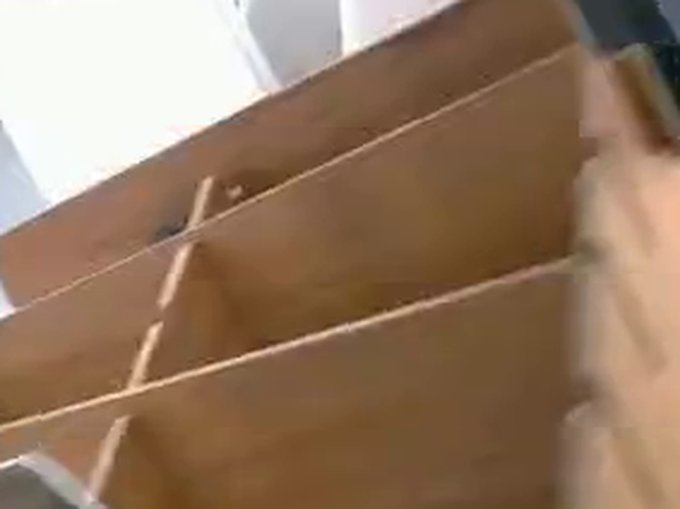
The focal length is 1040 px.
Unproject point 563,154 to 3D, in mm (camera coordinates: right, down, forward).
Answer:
(40, -19, 204)

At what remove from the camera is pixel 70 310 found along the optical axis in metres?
0.26

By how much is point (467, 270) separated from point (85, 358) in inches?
4.03

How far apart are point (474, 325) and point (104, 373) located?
0.13 meters

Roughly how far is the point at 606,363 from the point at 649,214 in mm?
47

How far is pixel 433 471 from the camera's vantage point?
0.597 ft

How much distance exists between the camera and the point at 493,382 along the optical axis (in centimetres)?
17.1

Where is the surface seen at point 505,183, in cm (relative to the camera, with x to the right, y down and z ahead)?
(3.1, -1.4, 21.0)

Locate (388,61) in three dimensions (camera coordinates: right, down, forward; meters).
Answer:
(0.010, -0.044, 0.239)

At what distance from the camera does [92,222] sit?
0.28m

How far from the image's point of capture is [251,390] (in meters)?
0.19

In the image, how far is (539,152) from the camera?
205 millimetres

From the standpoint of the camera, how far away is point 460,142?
209mm

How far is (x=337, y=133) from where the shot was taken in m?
0.25

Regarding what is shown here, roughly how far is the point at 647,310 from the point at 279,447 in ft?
0.22

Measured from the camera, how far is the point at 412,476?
0.604ft
